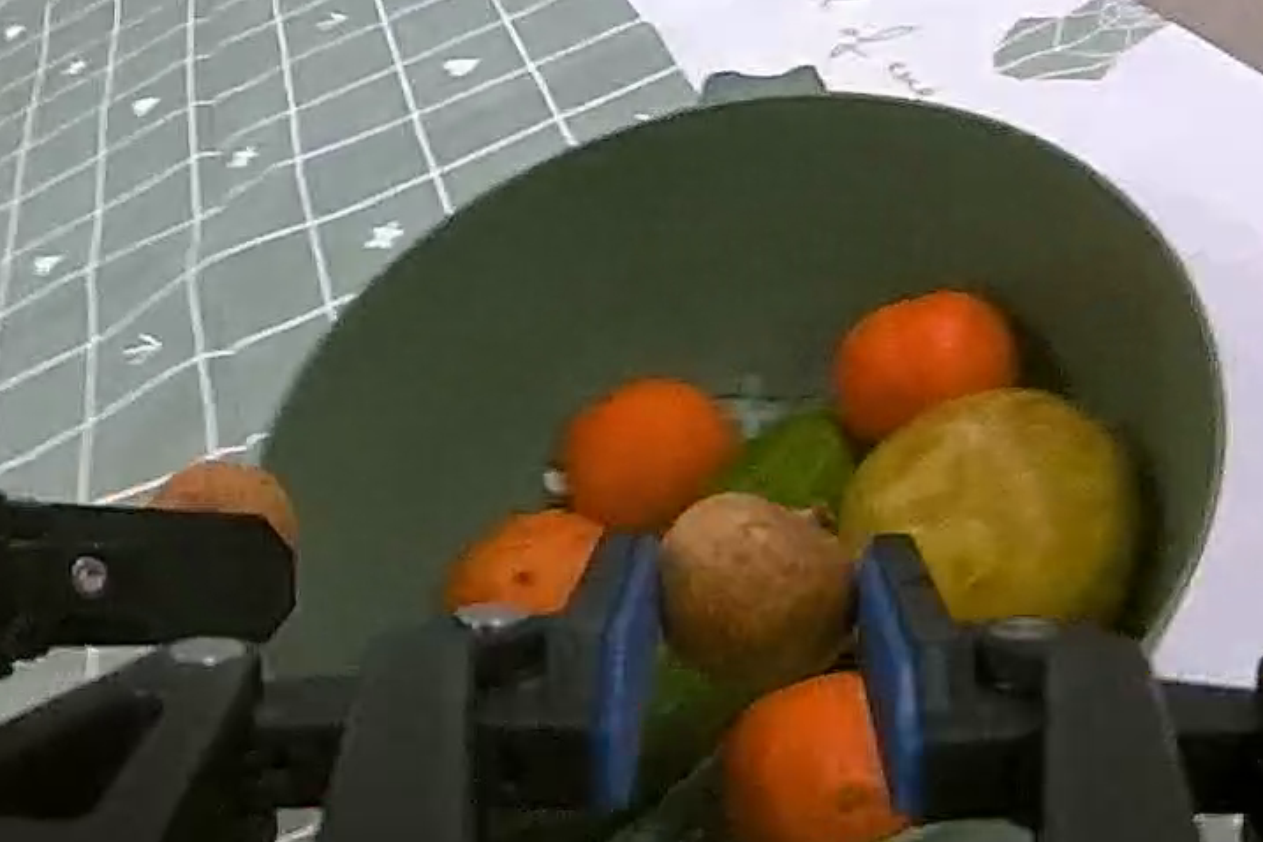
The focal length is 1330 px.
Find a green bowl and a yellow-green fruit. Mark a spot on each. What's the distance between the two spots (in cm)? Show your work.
Green bowl: pixel (709, 245), depth ≈ 32.8 cm
Yellow-green fruit: pixel (1011, 492), depth ≈ 24.1 cm
Difference across the image ≈ 7.6 cm
Depth difference = 32.8 - 24.1 = 8.7 cm
Total distance = sqrt(difference across the image^2 + depth difference^2) = sqrt(7.6^2 + 8.7^2) = 11.6 cm
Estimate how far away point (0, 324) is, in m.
0.468
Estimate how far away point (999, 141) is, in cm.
28.7
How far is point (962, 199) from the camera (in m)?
0.300
